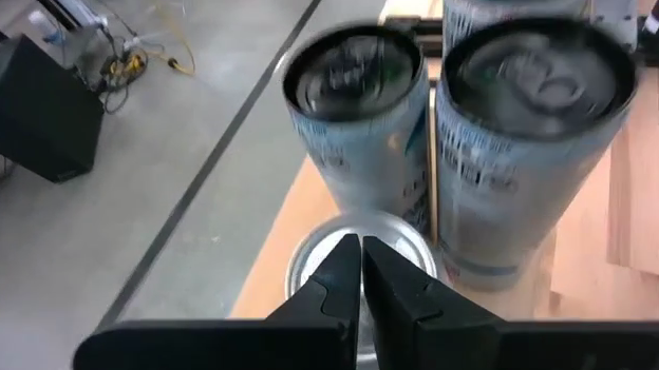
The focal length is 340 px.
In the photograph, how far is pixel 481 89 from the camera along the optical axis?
0.108 metres

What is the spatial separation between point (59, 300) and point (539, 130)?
2019mm

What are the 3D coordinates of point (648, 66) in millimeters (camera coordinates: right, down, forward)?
(408, -151, 435)

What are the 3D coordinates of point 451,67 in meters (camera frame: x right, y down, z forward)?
(0.041, -0.040, 0.116)

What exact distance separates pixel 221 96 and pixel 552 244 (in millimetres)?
1956

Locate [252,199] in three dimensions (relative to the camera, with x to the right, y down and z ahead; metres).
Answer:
(-0.349, 0.068, 1.558)

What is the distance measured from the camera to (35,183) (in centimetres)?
201.3

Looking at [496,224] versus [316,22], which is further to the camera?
[316,22]

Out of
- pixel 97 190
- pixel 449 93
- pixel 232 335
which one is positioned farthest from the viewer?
pixel 97 190

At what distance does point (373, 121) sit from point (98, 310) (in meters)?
1.779

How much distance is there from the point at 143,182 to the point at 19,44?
3.132 ft

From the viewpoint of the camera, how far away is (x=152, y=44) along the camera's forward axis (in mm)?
2523

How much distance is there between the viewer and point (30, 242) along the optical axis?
5.842 ft

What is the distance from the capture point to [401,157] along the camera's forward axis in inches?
5.32

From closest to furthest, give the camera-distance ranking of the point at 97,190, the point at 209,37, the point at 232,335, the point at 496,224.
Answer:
the point at 232,335 < the point at 496,224 < the point at 97,190 < the point at 209,37

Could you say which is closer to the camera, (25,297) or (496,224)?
(496,224)

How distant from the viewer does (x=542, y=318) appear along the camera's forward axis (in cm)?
32.9

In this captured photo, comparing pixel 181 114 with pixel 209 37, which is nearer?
pixel 181 114

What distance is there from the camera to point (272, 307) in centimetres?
24.8

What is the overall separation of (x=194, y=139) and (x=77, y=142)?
693 mm

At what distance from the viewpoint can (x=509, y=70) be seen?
10.8cm

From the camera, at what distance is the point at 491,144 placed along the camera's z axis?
0.102m

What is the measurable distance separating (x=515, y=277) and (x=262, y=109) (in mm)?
1784
